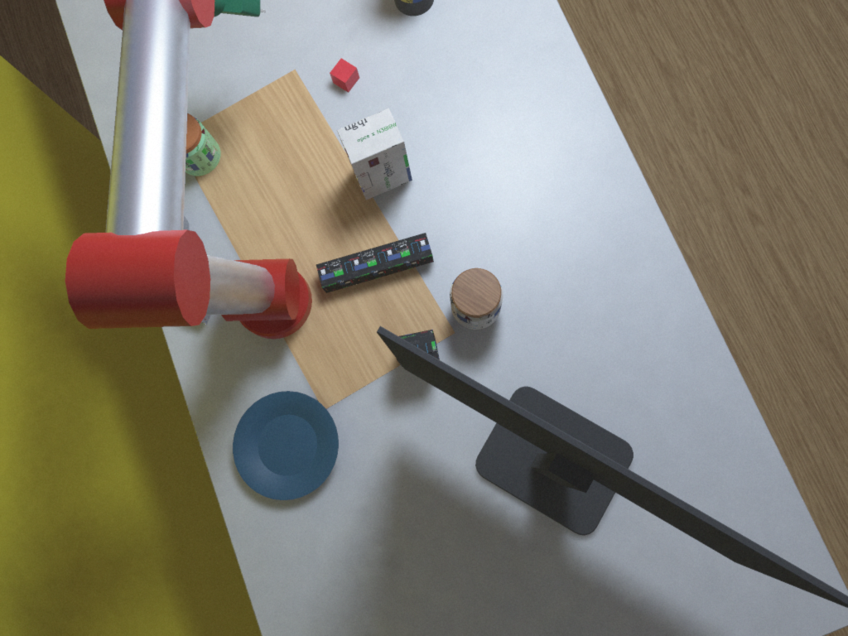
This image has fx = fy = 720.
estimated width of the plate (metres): 0.18
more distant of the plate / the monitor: plate
